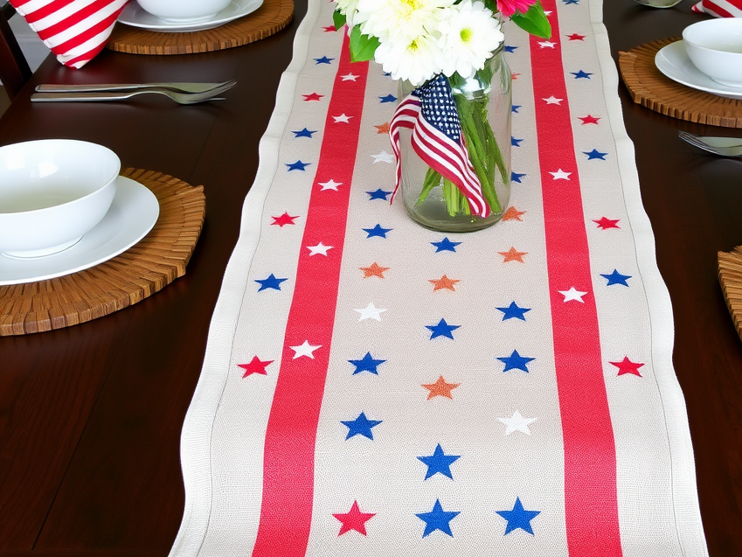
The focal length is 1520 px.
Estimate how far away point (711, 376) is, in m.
1.343
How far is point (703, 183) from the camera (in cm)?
161.8
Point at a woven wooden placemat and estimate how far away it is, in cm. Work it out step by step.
Location: (215, 35)
Edges: (109, 49), (294, 11)
Apparent span = √((294 − 109)² + (49 − 11)²) = 189 px
Actual span ≈ 24.6 cm
Distance = focal length × actual span ÷ apparent span = 1520 × 24.6 ÷ 189 = 197.8 cm
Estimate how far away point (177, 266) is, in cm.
146.5
